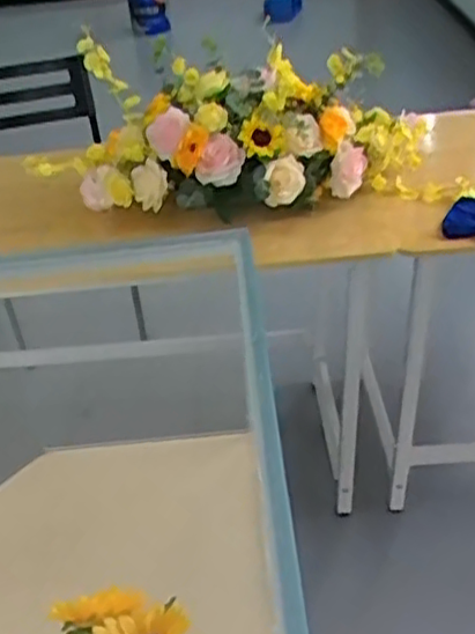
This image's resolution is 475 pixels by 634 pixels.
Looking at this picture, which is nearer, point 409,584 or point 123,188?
point 123,188

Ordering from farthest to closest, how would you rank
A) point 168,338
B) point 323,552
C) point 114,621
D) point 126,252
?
point 168,338 → point 323,552 → point 126,252 → point 114,621

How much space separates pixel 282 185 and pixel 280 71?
0.230m

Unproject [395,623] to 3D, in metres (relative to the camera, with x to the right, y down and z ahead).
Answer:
(0.376, 0.723, 1.707)

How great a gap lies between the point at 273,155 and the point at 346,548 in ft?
3.050

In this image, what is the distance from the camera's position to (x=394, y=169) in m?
1.393

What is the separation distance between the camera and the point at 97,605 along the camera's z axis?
61.1 centimetres

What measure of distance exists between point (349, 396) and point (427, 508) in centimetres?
33.7

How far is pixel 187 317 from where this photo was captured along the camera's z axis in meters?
2.055

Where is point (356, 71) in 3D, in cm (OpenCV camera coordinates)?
(19.0, -39.2, 124.2)

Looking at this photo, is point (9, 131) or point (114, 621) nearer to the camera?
point (114, 621)

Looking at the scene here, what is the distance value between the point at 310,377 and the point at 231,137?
88.8 centimetres

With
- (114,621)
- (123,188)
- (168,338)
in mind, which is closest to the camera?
(114,621)

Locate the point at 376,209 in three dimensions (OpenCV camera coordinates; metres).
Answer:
(0.255, -0.195, 1.402)

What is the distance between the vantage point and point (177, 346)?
212.8 centimetres

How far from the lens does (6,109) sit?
2123 millimetres

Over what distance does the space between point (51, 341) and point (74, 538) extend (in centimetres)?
133.5

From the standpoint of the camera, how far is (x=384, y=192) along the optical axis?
56.55 inches

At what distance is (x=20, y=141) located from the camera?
2.177 meters

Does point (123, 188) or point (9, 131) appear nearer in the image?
point (123, 188)

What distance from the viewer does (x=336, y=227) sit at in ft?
4.506

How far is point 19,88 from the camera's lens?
2094 mm

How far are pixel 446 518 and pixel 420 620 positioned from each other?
26.2cm
